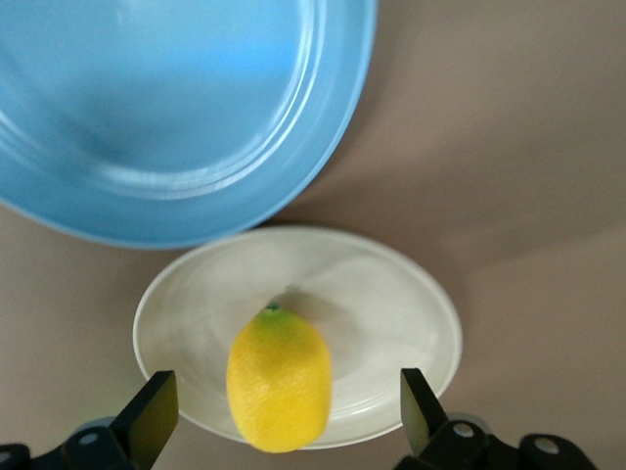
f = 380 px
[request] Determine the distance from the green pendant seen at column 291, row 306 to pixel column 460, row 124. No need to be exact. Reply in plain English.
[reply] I can't answer that: there isn't a green pendant in the photo.
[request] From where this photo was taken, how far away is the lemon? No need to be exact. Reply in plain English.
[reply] Depth: 19 centimeters.
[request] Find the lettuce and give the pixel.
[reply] I can't spot any lettuce.
